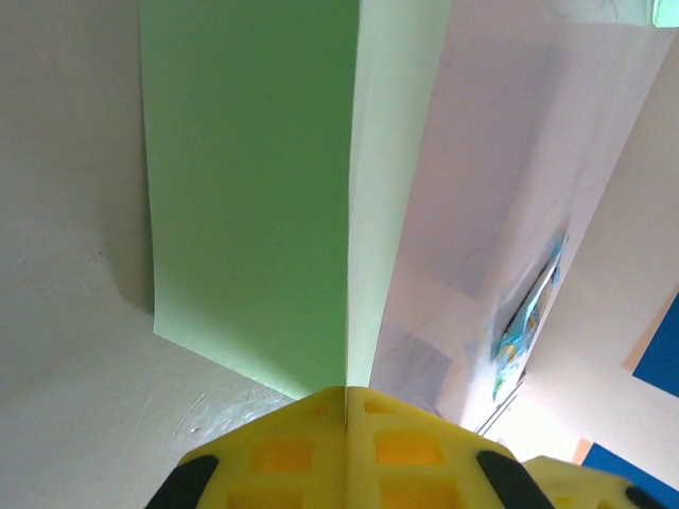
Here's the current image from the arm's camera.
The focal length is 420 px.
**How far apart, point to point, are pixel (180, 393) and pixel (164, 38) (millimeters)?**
84 millimeters

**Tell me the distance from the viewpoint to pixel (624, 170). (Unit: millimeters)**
559 millimeters

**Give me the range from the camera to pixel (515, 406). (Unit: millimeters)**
700 millimeters

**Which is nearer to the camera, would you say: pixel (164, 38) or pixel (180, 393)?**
pixel (164, 38)

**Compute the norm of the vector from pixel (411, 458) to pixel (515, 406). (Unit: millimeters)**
724 millimeters

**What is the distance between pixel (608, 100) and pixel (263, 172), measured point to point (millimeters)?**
395 millimeters

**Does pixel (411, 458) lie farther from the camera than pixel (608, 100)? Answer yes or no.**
no

